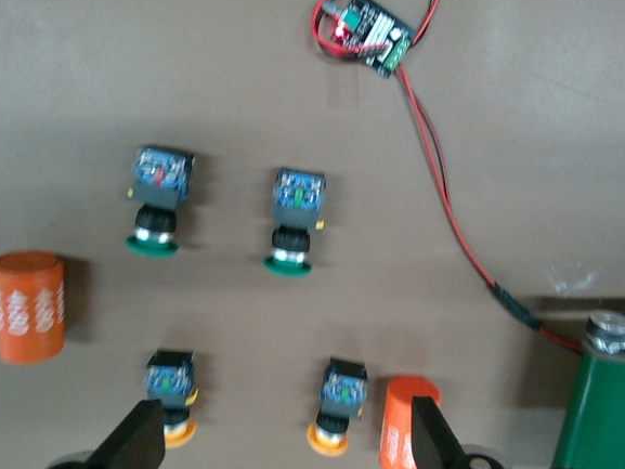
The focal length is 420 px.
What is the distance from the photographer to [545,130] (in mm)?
313

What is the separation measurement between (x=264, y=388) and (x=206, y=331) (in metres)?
0.077

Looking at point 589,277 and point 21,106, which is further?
point 589,277

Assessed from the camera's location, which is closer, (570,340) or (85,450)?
(570,340)

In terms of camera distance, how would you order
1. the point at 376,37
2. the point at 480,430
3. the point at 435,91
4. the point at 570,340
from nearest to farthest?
the point at 376,37 < the point at 435,91 < the point at 570,340 < the point at 480,430

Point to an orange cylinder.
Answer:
(405,428)

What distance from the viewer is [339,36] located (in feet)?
0.941

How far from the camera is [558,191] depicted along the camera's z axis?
32.7 cm

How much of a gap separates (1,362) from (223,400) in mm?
203

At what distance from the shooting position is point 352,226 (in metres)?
0.337

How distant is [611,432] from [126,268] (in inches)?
15.99

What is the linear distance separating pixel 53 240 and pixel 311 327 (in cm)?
22.5

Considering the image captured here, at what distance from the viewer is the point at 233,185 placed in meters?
0.329

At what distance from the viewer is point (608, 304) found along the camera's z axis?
356 mm

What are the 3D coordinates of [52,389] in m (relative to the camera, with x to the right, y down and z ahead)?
(-0.242, 0.144, 0.385)

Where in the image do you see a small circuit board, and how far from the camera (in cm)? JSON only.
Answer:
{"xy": [367, 33], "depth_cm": 28.5}

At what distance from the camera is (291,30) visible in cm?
29.5

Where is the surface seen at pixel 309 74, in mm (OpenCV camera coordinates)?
(-2, -114, 303)

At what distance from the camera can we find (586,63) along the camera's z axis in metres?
0.299
